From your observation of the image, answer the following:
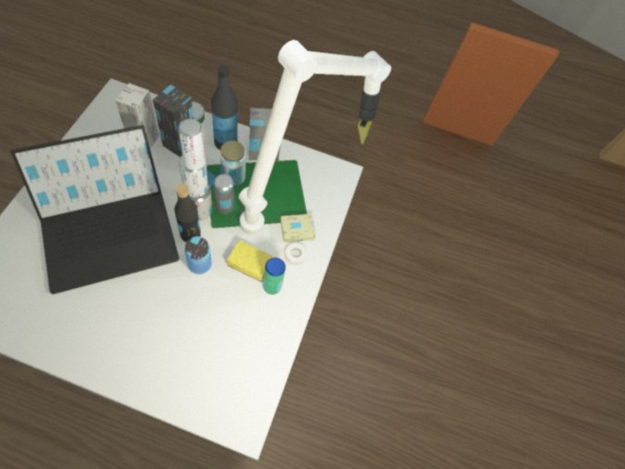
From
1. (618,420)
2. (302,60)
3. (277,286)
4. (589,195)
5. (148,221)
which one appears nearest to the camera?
(302,60)

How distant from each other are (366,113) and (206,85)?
1.612 m

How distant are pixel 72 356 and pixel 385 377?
1264mm

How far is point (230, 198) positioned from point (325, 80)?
5.513 ft

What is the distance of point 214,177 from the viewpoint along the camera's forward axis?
4.672ft

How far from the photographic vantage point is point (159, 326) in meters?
1.187

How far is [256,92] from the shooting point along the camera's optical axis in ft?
8.630

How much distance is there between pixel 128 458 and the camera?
1.682 meters

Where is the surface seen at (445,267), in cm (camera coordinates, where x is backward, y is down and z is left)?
(-225.6, 15.7, -62.9)

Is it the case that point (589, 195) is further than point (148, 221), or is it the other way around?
point (589, 195)

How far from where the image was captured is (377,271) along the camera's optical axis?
2.195 meters

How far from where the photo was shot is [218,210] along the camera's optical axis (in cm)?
136.4

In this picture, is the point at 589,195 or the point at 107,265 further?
the point at 589,195

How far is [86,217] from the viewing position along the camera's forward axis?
50.75 inches

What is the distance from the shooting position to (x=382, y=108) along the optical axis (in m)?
2.702

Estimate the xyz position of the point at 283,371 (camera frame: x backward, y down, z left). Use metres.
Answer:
(-1.178, 0.347, 0.075)

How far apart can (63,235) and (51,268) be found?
9.9cm

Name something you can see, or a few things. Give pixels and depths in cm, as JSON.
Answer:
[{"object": "can", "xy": [273, 275], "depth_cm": 115.7}, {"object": "bottle", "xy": [224, 110], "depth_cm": 132.0}, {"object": "box", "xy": [298, 228], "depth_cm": 135.1}]
